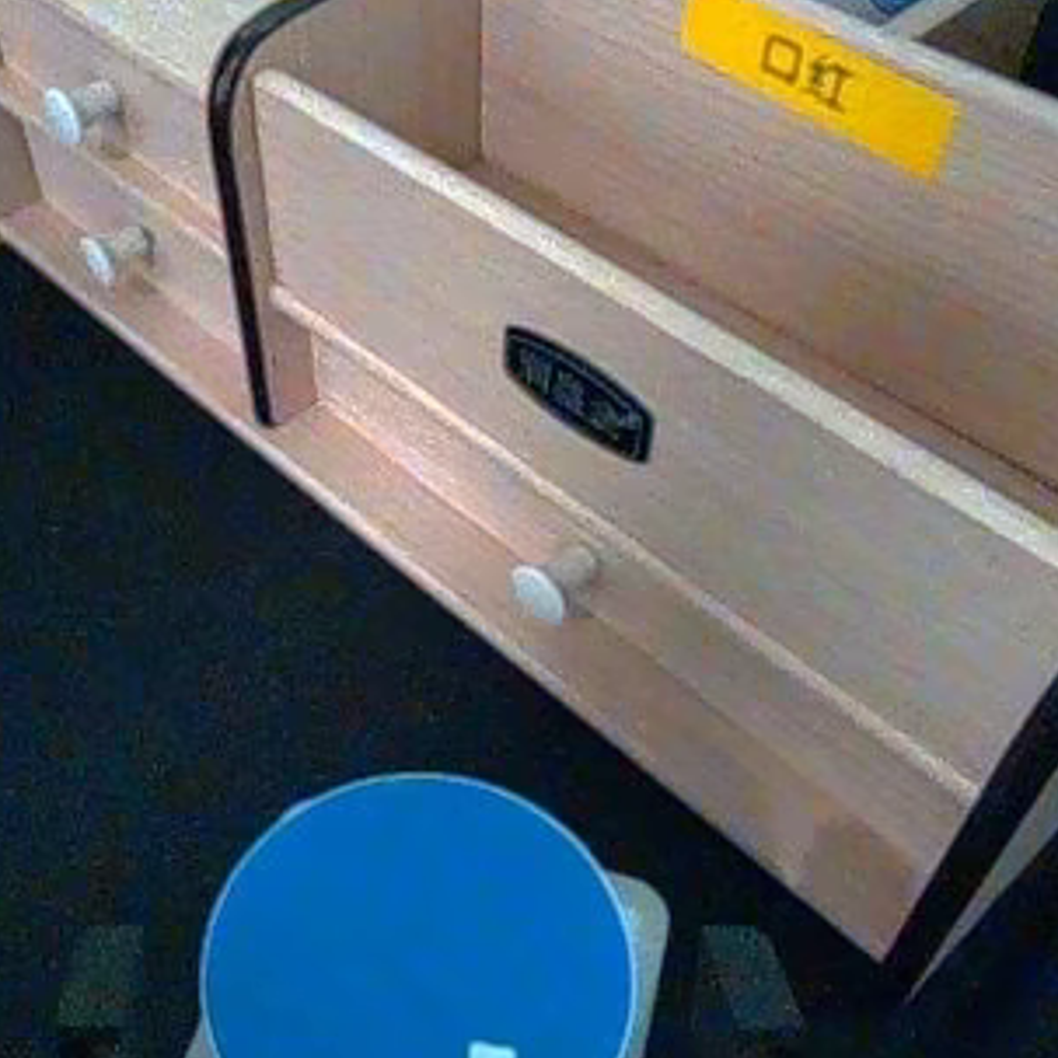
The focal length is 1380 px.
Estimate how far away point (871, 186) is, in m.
0.219
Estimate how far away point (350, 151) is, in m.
0.225
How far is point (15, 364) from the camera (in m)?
0.328
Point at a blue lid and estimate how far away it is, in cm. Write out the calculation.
Location: (417, 944)
Opposite edges: (204, 984), (633, 984)
Size in pixels = 633 − 204 = 429 px
Physical size ≈ 5.2 cm
Distance = focal length × physical size / size in pixels = 1380 × 5.2 / 429 = 16.7 cm
